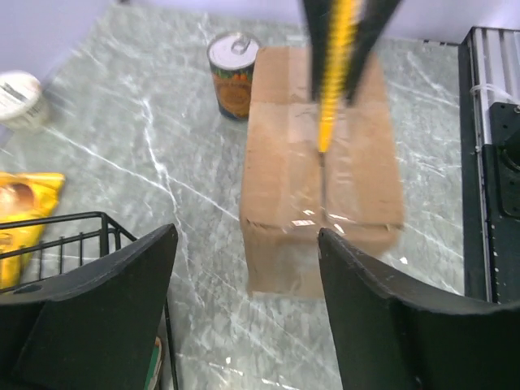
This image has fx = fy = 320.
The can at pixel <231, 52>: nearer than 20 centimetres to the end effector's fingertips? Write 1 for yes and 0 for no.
0
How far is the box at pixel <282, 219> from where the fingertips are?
roughly 4.7 centimetres
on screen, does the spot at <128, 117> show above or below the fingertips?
above
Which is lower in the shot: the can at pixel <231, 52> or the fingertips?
the fingertips
